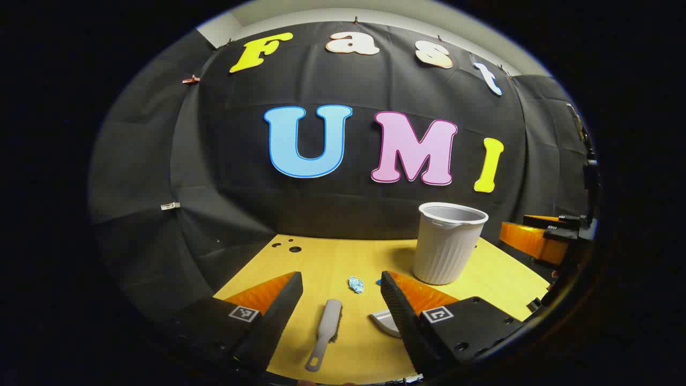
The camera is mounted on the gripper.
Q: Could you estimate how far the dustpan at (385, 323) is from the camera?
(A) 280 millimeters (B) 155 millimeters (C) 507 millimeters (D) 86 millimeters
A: A
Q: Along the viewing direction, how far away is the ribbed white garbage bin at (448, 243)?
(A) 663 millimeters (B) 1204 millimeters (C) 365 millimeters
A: C
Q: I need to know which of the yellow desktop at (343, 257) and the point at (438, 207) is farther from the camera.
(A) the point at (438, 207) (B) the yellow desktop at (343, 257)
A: B
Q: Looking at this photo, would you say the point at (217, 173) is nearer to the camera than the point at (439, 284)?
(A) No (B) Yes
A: A
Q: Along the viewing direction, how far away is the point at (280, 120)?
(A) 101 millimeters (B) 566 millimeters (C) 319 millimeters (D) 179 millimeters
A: B
